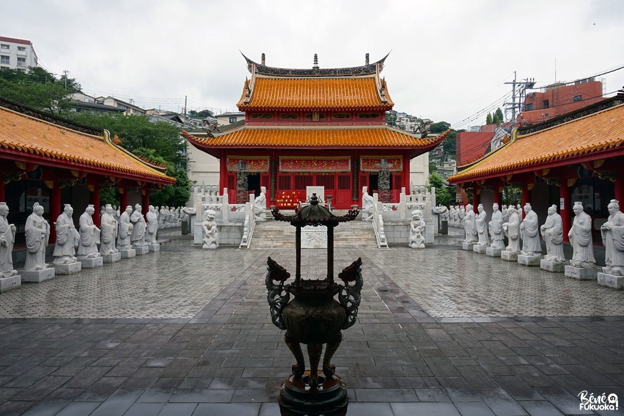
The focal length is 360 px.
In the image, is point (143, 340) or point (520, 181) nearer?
point (143, 340)

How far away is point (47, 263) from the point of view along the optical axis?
1001 cm

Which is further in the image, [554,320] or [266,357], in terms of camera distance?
[554,320]

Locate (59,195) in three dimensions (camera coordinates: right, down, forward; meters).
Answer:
(-8.58, -0.42, 12.27)

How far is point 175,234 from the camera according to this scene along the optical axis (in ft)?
74.9

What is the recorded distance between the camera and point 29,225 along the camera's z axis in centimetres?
834

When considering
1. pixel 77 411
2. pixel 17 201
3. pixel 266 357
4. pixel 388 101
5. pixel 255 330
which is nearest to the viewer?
pixel 77 411

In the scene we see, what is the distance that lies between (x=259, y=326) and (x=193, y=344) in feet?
3.44

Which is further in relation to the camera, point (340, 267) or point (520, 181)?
point (520, 181)

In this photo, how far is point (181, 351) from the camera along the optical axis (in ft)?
14.6

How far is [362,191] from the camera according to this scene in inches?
822

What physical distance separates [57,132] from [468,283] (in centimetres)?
1536

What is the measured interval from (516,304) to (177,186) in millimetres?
31677

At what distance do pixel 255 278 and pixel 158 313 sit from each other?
317cm

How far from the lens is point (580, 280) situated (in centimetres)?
868

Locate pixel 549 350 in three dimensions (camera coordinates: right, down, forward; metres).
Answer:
(2.93, 1.76, 4.45)

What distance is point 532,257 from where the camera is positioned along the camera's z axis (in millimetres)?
10703

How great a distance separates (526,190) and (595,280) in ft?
20.8

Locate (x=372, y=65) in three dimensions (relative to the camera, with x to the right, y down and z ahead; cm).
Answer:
(440, -1032, 2603)

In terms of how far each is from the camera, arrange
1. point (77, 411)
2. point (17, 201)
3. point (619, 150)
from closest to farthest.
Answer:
point (77, 411) < point (619, 150) < point (17, 201)

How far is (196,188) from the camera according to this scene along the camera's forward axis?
1850 cm

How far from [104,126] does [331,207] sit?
77.0 feet

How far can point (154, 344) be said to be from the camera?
184 inches
